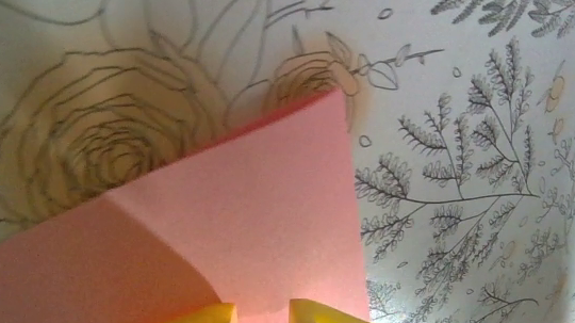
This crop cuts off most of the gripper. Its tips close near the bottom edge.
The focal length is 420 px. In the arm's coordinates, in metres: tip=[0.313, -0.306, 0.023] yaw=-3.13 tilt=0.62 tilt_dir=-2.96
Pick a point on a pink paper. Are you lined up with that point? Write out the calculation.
Pink paper: pixel (248, 224)
Going straight down, the gripper lands at: (253, 311)
Gap right in the image ~ -0.001 m
Gap up in the image ~ 0.024 m
Image right, in the arm's axes = (cos(yaw), sin(yaw)) = (cos(-3.13), sin(-3.13)) = (-1.000, -0.012)
Image up, in the arm's axes = (-sin(yaw), cos(yaw)) = (0.012, -1.000)
Move = gap right * image right + gap up * image up = -0.001 * (-1.000, -0.012) + 0.024 * (0.012, -1.000) = (0.001, -0.024) m
Goal = tip + move = (0.313, -0.306) + (0.001, -0.024) = (0.314, -0.330) m
Distance to move = sqrt(0.001**2 + (-0.024)**2) = 0.024 m
Lined up (within 0.02 m)? 0.024 >= 0.02, so no
